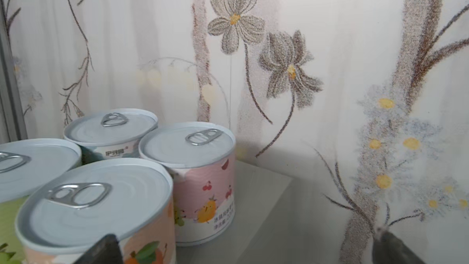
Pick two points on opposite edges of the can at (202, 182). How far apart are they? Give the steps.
Actual size ≈ 9.4 cm
Edges: (178, 123), (222, 232)
Size in the image = √((222 - 178)² + (232 - 123)²) = 118 px
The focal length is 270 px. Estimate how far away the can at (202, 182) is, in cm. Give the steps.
Depth = focal length · actual size / size in the image = 270 · 9.4 / 118 = 21.5 cm
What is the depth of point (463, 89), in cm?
29.5
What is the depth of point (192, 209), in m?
0.19
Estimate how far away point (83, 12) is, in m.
0.52
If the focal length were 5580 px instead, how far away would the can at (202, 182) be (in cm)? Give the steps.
Depth = focal length · actual size / size in the image = 5580 · 9.4 / 118 = 444.5 cm
